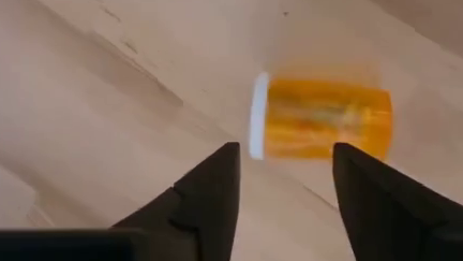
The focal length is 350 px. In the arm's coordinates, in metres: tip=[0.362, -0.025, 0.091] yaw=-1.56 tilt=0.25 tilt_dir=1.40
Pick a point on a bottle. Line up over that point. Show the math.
Bottle: pixel (322, 119)
Spot straight below the gripper: (311, 94)
Offset right in the picture ≈ 0.006 m
Offset up in the picture ≈ -0.010 m
Picture right, in the arm's axes = (cos(yaw), sin(yaw)) = (cos(-1.56), sin(-1.56)) = (0.011, -1.000)
Picture up, in the arm's axes = (-sin(yaw), cos(yaw)) = (1.000, 0.011)
Move = offset right × picture right + offset up × picture up = 0.006 × (0.011, -1.000) + (-0.010) × (1.000, 0.011) = (-0.010, -0.006) m
Goal = tip + move = (0.362, -0.025) + (-0.010, -0.006) = (0.352, -0.031) m
Distance to move = √((-0.010)² + (-0.006)²) = 0.012 m
Lined up already (within 0.02 m)? 0.012 < 0.02, so yes
